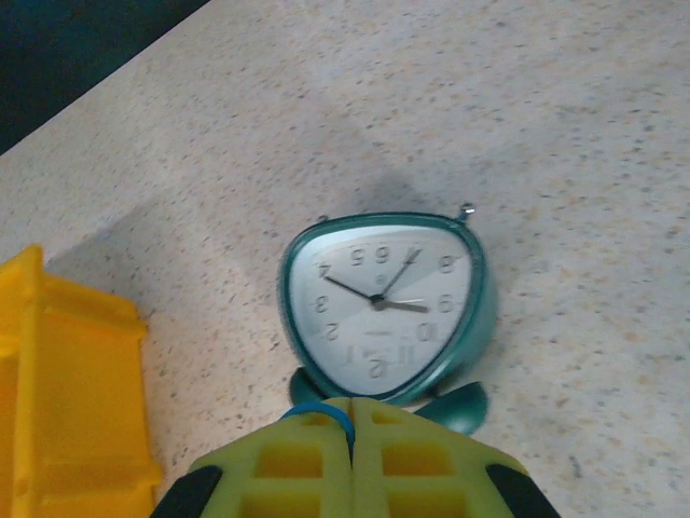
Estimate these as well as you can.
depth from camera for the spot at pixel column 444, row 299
16.2 centimeters
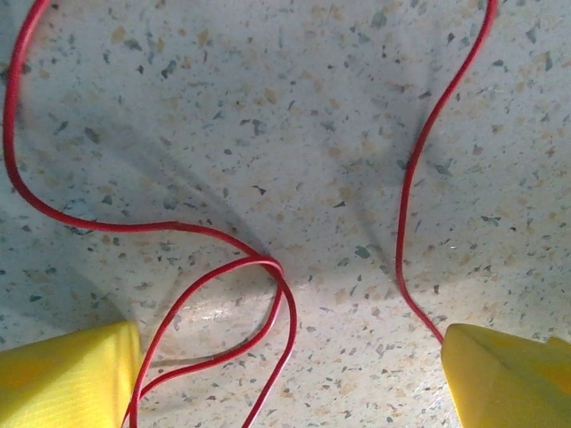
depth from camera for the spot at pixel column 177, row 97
7.6 centimeters
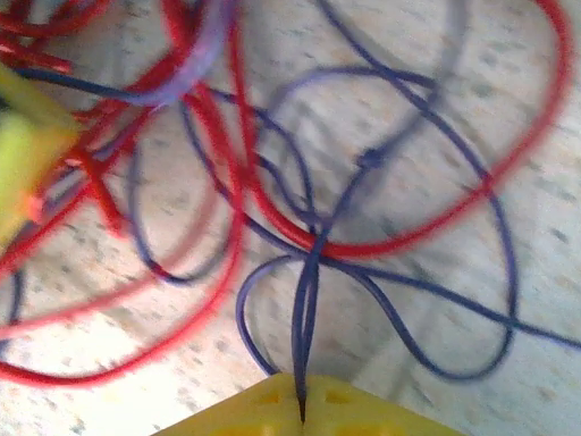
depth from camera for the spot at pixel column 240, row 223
9.9 centimeters
